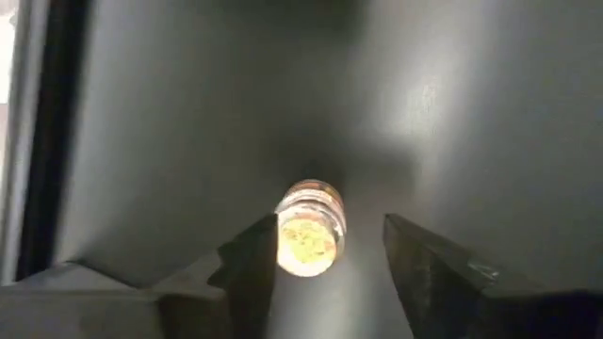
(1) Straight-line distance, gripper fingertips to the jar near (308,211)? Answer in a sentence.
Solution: The jar near (308,211) sits 40 mm from the gripper's fingertips.
